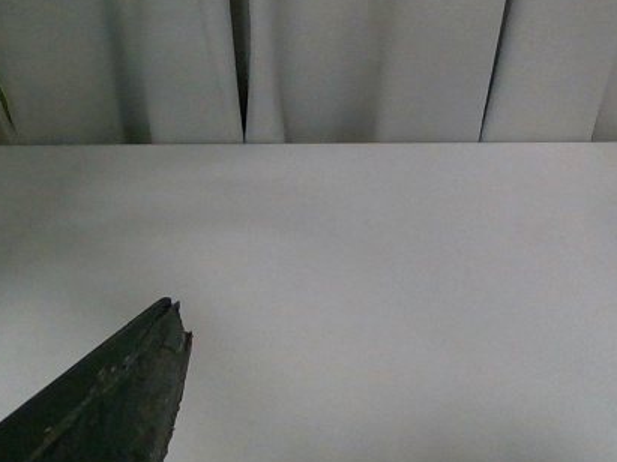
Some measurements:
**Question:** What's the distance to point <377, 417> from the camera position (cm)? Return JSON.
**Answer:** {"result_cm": 30.8}

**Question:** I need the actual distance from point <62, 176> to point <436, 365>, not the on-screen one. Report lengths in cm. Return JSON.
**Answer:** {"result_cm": 32.6}

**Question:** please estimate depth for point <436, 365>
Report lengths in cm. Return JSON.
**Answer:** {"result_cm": 33.4}

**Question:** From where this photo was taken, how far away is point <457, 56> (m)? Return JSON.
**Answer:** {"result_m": 0.466}

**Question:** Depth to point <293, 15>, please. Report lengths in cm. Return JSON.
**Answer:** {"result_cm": 45.9}

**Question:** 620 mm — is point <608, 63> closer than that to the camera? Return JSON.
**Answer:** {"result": true}

